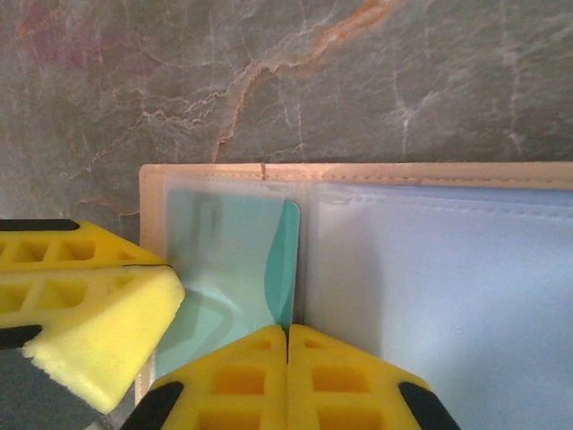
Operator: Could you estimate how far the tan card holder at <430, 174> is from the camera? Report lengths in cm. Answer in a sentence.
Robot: The tan card holder at <430, 174> is at a depth of 7.4cm.
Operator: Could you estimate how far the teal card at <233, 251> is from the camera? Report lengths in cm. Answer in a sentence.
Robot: The teal card at <233, 251> is at a depth of 10.8cm.
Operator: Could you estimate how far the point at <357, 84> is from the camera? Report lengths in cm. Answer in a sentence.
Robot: The point at <357, 84> is at a depth of 8.2cm.
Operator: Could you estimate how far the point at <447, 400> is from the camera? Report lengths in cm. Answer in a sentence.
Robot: The point at <447, 400> is at a depth of 7.5cm.
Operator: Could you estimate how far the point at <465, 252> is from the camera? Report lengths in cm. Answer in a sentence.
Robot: The point at <465, 252> is at a depth of 7.0cm.
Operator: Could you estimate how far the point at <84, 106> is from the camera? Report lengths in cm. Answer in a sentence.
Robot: The point at <84, 106> is at a depth of 15.6cm.
